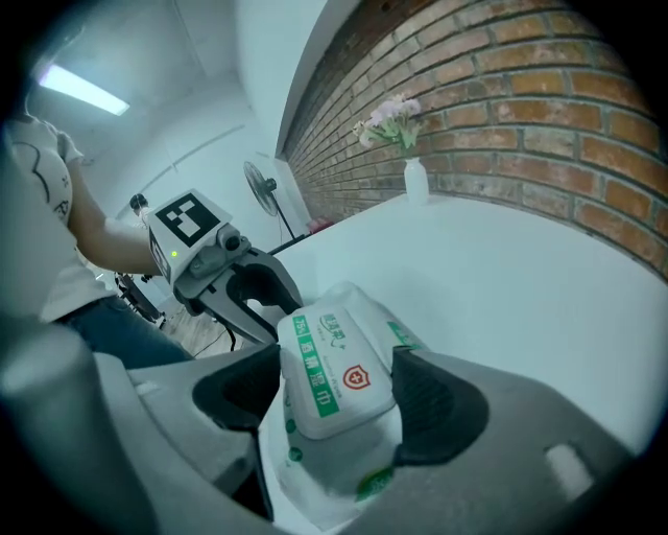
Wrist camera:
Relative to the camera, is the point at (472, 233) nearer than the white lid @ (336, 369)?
no

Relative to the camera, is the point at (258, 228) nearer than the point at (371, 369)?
no

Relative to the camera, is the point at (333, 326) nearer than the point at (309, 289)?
yes

